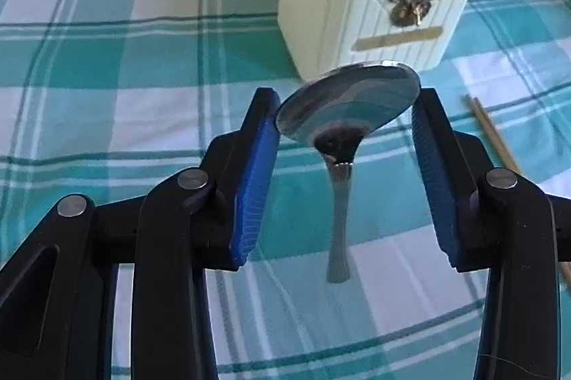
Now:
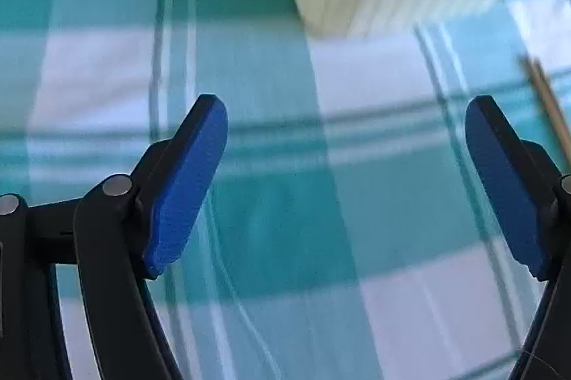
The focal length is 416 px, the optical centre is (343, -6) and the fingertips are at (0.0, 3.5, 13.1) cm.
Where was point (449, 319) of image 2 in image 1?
[418, 273]
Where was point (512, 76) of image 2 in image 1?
[457, 111]
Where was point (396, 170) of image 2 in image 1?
[371, 171]
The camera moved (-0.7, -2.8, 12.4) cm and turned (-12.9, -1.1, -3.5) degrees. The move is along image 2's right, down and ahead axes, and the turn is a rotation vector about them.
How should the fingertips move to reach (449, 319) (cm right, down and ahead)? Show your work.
Match in image 1: (418, 273)
Lens distortion: too large to triangulate
Depth ~ 16.8 cm
Right of the camera ~ 5.7 cm
Down from the camera ~ 17.6 cm
Offset = (right, down, depth) - fingertips = (5.7, 17.6, 16.8) - (0.0, 3.5, 13.1) = (5.7, 14.1, 3.7) cm
Is that point where the fingertips would close? no
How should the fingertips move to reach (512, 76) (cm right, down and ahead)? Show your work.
Match in image 1: (457, 111)
Lens distortion: too large to triangulate
Depth ~ 28.3 cm
Right of the camera ~ 12.4 cm
Down from the camera ~ 6.0 cm
Offset = (right, down, depth) - fingertips = (12.4, 6.0, 28.3) - (0.0, 3.5, 13.1) = (12.4, 2.5, 15.2) cm
Is that point where the fingertips would close? no
